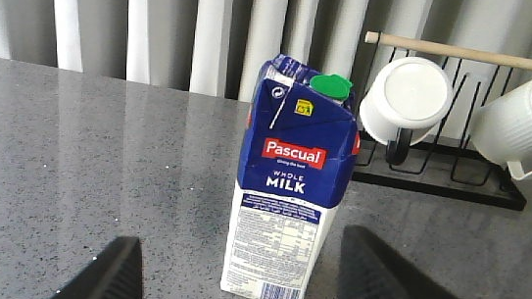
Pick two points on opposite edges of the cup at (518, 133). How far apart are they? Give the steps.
True size: about 11.7 cm
Endpoints: (518, 87), (518, 179)
Size in pixels = 179 - 87 = 92 px
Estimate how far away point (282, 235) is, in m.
0.39
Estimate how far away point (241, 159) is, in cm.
37.4
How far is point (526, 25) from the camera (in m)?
0.73
